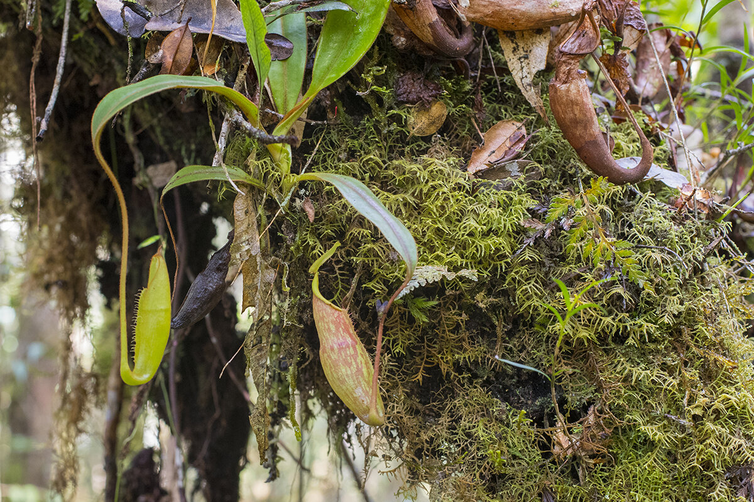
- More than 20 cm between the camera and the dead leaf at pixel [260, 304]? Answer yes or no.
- yes
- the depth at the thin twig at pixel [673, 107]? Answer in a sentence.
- As far as I can tell, the thin twig at pixel [673, 107] is 43 cm from the camera.
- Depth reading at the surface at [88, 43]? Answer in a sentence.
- The camera is separated from the surface at [88, 43] by 52 cm.
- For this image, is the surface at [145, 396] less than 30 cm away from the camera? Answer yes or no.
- no
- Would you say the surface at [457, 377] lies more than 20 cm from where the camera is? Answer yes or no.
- yes
